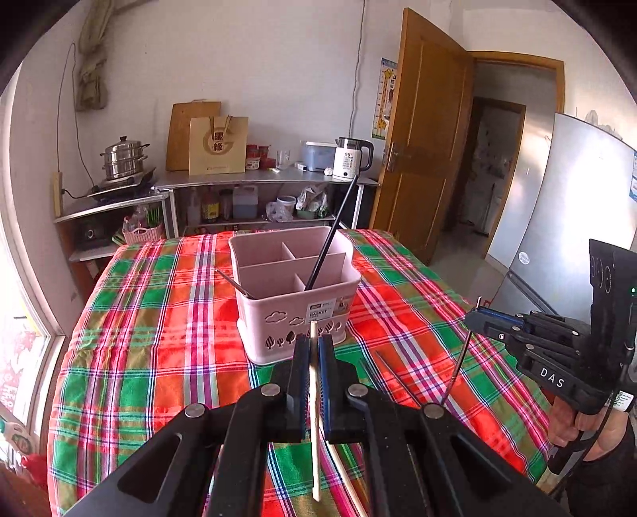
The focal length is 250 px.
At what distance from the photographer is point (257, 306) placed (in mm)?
248

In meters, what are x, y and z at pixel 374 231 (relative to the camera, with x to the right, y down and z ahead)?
(0.182, -0.145, 0.729)

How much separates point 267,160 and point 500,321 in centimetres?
149.3

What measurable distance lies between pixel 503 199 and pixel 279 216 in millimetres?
2503

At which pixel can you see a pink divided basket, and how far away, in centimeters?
[294,314], 28.0 centimeters

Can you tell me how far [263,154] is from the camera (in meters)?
1.375

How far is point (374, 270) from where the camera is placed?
0.532 meters

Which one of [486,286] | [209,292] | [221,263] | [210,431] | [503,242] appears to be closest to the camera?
[210,431]

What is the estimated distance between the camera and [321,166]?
1.377m

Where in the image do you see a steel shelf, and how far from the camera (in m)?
(262, 178), 1.122 m

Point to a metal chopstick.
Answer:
[234,282]

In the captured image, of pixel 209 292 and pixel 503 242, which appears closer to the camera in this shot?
pixel 209 292

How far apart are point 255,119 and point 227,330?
4.717 ft

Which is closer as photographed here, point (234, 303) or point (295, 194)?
point (234, 303)

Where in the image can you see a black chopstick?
(330, 234)

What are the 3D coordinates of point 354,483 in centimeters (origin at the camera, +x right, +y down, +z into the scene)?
(4.0, 21.2, 18.3)

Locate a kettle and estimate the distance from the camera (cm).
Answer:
(350,159), 117.2 cm

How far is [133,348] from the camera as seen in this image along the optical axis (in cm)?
27.1

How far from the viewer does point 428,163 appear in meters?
1.391

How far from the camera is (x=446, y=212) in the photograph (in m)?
1.784

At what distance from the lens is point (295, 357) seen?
9.9cm

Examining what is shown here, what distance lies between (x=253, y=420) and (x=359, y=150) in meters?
1.335

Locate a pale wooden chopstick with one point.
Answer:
(315,417)
